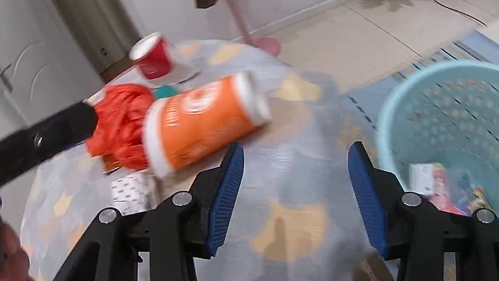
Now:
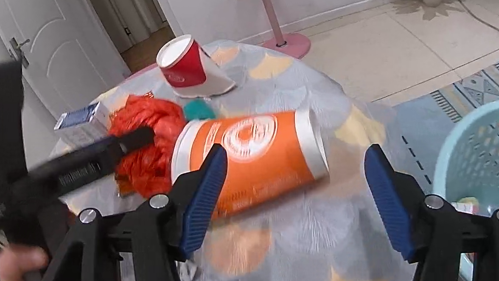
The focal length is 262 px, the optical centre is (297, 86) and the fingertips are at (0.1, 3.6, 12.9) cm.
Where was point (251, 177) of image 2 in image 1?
[202, 126]
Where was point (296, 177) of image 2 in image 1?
[240, 125]
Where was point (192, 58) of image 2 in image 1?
[159, 49]
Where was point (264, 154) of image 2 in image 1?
[211, 107]
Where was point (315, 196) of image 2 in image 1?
[260, 143]
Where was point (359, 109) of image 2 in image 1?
[297, 75]
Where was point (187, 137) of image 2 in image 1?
[156, 109]
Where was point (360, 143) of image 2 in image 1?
[296, 98]
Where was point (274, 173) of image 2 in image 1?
[221, 122]
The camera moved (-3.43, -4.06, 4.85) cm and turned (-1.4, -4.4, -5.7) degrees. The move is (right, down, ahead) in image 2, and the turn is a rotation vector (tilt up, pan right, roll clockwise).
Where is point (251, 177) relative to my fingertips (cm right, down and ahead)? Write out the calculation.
In image 1: (202, 126)
Lens distortion: small
With the camera's turn undone = (202, 126) rotated by (1.4, 4.4, 5.7) degrees = (221, 110)
Shift in y = 110 - 177 = -67 px
Pixels from centre = 110 - 86 = 24 px
Depth = (focal length * move down - pixels from centre * move ahead) / shift = (262 * (-4.06) - 24 * 4.85) / (-67) = (-1063.72 - 116.4) / (-67) = -1180.12 / (-67) = 17.6 cm
Right of the camera ≈ -3.3 cm
Down from the camera ≈ 6.4 cm
Offset = (right, down, depth) - fingertips = (-3.3, 6.4, 17.6) - (0.1, 3.6, 12.9) = (-3.4, 2.8, 4.7) cm
Between the fingers? no
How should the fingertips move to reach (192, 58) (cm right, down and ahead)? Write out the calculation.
In image 1: (159, 49)
Lens distortion: too large to triangulate
Depth by eye ≈ 26.4 cm
Right of the camera ≈ -11.3 cm
Down from the camera ≈ -3.1 cm
Offset = (right, down, depth) - fingertips = (-11.3, -3.1, 26.4) - (0.1, 3.6, 12.9) = (-11.4, -6.7, 13.5) cm
Between the fingers? no
